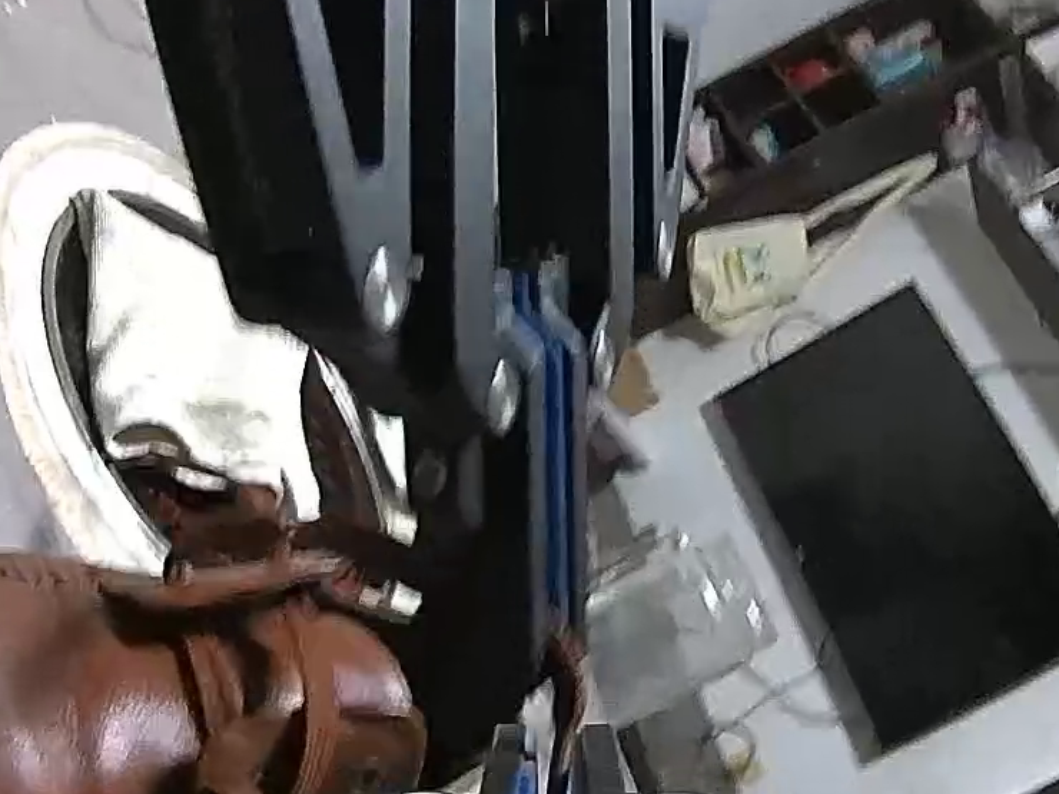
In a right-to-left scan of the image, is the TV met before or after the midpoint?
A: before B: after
A: before
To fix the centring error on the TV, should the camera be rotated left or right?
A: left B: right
B: right
